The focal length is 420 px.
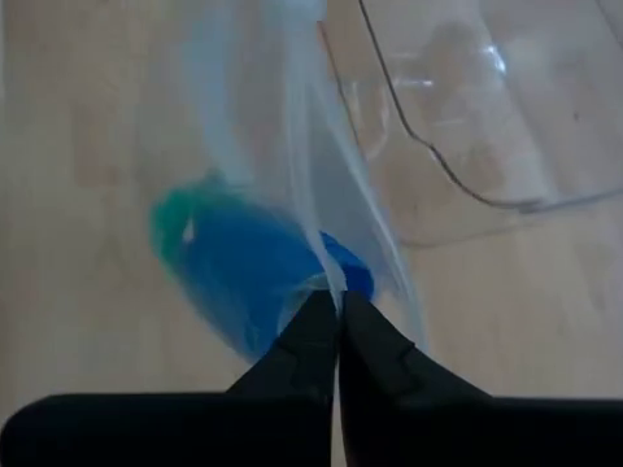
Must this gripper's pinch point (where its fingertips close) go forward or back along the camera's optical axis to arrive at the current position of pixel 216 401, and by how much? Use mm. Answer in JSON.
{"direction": "back", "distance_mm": 75}

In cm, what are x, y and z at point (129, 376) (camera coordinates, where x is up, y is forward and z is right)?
(-8.6, 24.6, -10.9)

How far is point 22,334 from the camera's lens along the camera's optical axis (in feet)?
0.793

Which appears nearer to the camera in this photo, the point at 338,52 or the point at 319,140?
the point at 319,140

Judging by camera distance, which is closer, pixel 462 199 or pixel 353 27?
pixel 462 199

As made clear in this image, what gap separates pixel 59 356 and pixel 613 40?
1.710 ft

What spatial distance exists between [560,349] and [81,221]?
0.336 metres

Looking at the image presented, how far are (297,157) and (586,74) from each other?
27.7 centimetres

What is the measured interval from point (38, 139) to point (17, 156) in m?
0.018

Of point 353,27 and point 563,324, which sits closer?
point 563,324

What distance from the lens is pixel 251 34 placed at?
33.3 centimetres

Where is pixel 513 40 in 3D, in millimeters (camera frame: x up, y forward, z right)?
(170, 380, 178)

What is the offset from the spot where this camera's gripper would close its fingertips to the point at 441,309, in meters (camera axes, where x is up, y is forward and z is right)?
(-0.033, 0.184, 0.084)

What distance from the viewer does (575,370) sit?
0.974ft

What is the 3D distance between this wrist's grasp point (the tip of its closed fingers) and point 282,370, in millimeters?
47

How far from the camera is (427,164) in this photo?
1.071ft

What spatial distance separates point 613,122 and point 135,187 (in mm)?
393

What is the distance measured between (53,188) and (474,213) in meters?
0.297

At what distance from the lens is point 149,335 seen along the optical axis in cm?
25.5

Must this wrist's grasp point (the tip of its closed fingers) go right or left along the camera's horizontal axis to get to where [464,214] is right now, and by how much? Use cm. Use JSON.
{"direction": "right", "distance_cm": 10.8}

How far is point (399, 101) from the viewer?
33.9cm

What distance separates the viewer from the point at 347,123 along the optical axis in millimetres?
325

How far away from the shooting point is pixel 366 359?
0.231ft

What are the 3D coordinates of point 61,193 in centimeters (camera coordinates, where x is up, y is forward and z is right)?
(2.6, 27.1, -16.6)

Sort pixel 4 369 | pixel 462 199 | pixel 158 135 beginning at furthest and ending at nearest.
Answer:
pixel 462 199 > pixel 158 135 > pixel 4 369

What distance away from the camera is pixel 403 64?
1.153ft

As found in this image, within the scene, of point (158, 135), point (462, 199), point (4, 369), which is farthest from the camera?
point (462, 199)
